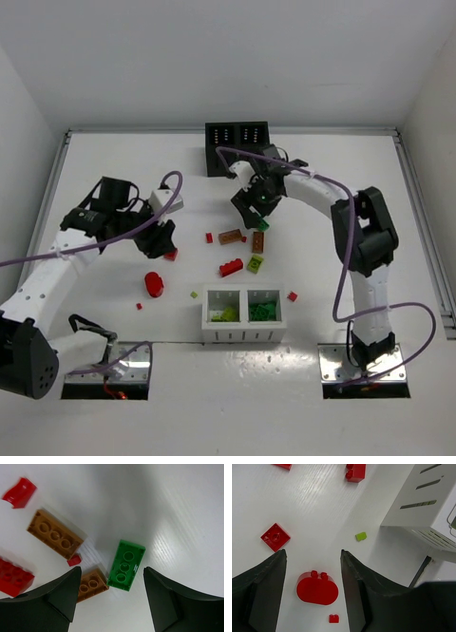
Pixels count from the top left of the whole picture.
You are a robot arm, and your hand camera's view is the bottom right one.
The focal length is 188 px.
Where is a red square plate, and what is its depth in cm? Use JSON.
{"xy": [275, 537], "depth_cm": 28.1}
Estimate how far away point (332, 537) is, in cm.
30.8
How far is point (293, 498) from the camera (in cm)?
29.8
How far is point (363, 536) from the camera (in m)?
0.307
